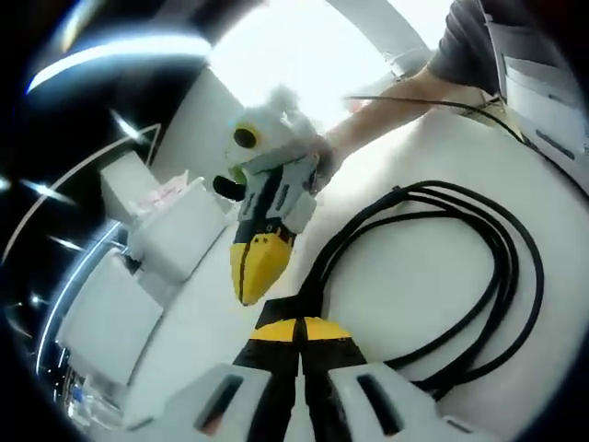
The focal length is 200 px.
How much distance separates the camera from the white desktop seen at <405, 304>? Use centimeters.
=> It's roughly 9.6 cm from the lens.
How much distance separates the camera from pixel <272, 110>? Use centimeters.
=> It's roughly 13.9 cm from the lens.
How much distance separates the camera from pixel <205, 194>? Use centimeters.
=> It's roughly 74.7 cm from the lens.
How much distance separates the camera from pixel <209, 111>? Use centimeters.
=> It's roughly 229.3 cm from the lens.
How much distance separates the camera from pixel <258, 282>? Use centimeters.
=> It's roughly 13.1 cm from the lens.
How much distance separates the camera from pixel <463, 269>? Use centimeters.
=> It's roughly 8.1 cm from the lens.
